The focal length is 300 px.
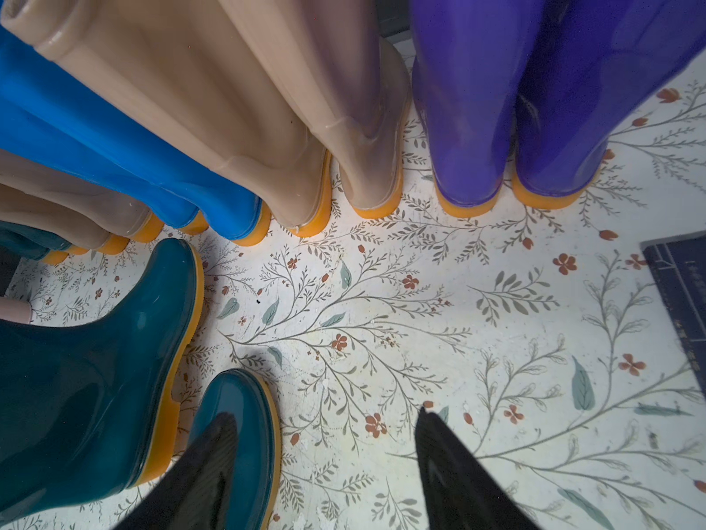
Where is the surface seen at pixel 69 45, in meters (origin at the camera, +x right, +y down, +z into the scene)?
(-0.130, -0.094, 0.124)

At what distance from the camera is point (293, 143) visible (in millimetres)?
284

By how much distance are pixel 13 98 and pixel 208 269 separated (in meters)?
0.255

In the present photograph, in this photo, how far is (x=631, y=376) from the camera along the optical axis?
23.2 centimetres

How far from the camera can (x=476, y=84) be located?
0.164 m

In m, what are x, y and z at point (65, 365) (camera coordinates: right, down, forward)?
(-0.234, 0.076, 0.224)

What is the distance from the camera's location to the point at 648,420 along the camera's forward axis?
22.2cm

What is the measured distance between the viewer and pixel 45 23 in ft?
0.377

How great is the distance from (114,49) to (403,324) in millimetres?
271

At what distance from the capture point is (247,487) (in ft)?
0.802

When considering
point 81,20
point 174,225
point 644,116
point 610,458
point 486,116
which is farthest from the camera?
point 174,225

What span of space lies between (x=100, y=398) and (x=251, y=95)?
271 mm

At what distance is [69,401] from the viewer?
219mm

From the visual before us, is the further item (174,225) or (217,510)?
(174,225)

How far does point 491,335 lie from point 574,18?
0.204 m

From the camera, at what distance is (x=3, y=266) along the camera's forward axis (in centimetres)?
55.1

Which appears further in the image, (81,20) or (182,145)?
(182,145)
